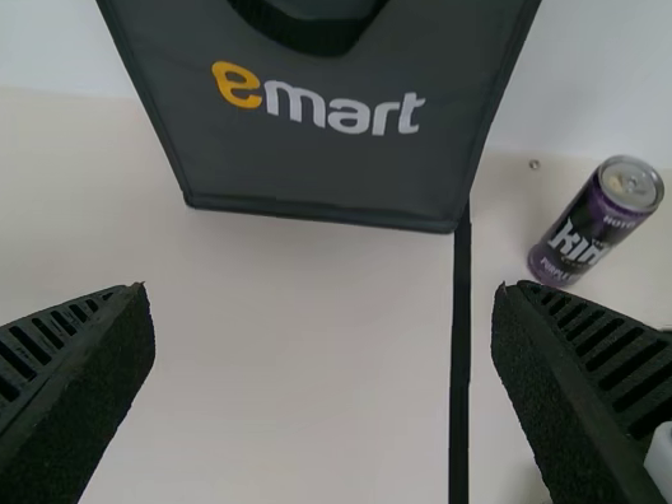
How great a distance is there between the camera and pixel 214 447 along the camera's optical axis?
17.02 inches

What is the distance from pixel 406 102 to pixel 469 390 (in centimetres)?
27.0

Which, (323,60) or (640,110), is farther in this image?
(640,110)

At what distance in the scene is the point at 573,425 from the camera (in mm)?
72

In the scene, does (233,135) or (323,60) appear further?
(233,135)

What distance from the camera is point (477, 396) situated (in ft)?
1.504

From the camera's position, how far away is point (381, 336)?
19.01 inches

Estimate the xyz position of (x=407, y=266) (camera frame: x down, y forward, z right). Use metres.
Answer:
(0.015, 0.519, 0.075)

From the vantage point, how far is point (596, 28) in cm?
45.0

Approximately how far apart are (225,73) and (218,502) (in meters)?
0.338

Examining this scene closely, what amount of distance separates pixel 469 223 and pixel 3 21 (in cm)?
53.1

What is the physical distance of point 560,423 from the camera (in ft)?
0.253

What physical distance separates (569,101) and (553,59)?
6.2 centimetres

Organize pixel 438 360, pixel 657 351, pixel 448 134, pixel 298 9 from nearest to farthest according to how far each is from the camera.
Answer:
1. pixel 657 351
2. pixel 298 9
3. pixel 448 134
4. pixel 438 360

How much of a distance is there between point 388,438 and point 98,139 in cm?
45.8

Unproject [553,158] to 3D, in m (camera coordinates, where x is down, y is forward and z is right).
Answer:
(-0.113, 0.593, 0.262)

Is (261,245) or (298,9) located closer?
(298,9)

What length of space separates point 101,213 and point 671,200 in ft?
2.121

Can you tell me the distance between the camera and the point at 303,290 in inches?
19.81

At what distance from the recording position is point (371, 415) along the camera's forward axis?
448mm

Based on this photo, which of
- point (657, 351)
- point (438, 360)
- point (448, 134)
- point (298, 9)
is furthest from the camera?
point (438, 360)

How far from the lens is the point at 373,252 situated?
52.6 cm

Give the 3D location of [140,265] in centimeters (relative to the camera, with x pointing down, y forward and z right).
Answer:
(1.4, 51.1, -19.6)
